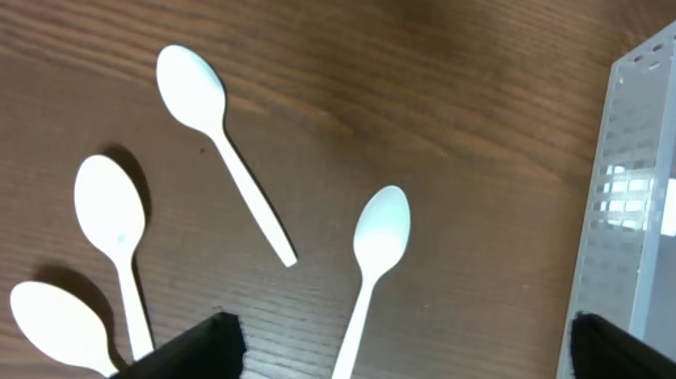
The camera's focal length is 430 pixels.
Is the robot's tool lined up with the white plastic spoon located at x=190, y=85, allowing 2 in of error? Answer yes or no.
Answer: No
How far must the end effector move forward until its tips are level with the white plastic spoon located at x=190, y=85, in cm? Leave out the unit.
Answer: 21.4
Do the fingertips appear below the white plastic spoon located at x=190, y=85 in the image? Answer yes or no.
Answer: Yes
